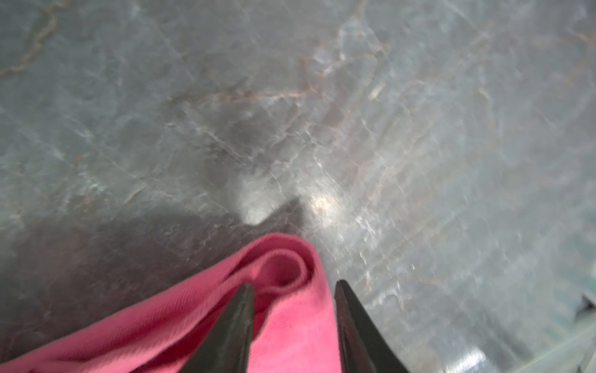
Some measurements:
Let me know the depth of the spot at (476, 237).
=> Maybe 6 in.
does the spot at (418, 224) exceed 3.3 in in distance from the camera
=> yes
Compute the depth of the spot at (217, 40) in camera coordinates.
=> I'd estimate 3 in.
Is the spot at (120, 12) in front of the spot at (255, 204), as seen from the camera?
=> yes
Checking: how far is the spot at (510, 117) from my camera right now?
=> I'd estimate 5 in.
How far from the spot at (255, 204) is the spot at (418, 224)?
=> About 4 in.
How far off is the spot at (291, 113) from whoever took this picture?
=> Roughly 4 in from the viewpoint.
